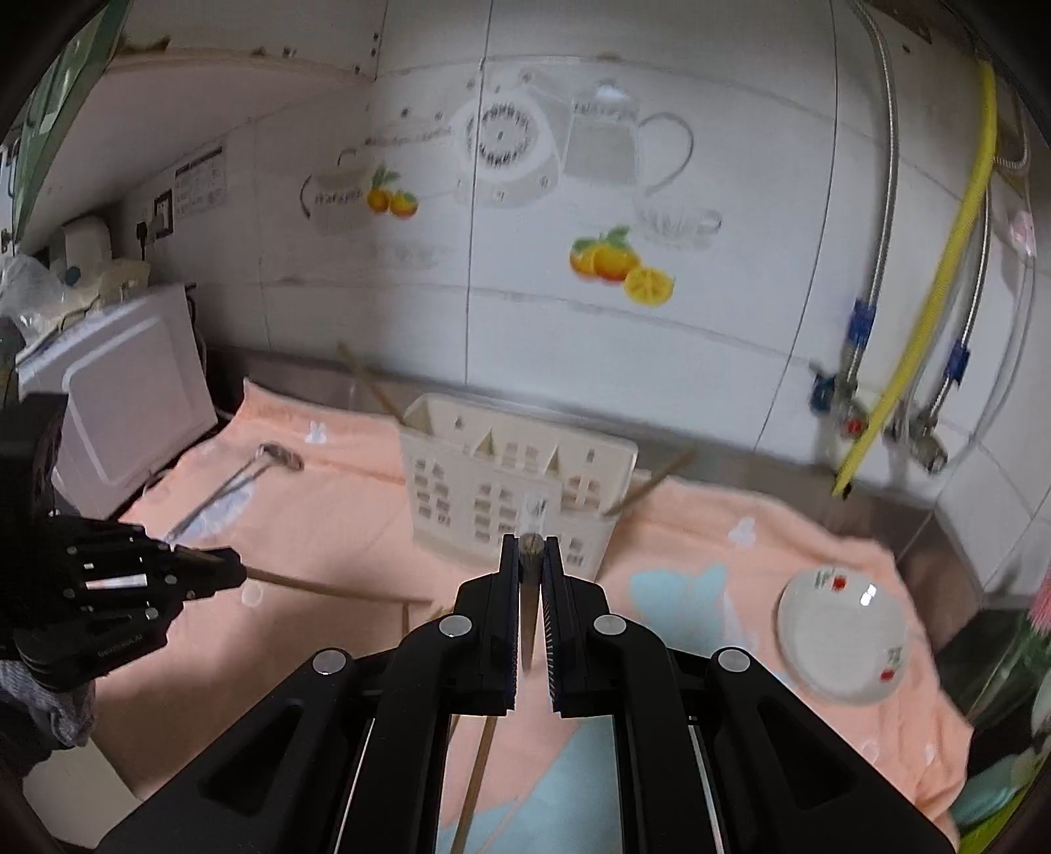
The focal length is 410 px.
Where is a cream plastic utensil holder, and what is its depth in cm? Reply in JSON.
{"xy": [487, 475], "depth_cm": 30.8}
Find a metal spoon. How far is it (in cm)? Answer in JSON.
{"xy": [268, 454], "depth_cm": 47.2}
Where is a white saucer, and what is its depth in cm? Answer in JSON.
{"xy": [841, 630], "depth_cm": 30.7}
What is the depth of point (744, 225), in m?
0.278
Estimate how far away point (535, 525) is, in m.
0.321
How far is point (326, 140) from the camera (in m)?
0.319
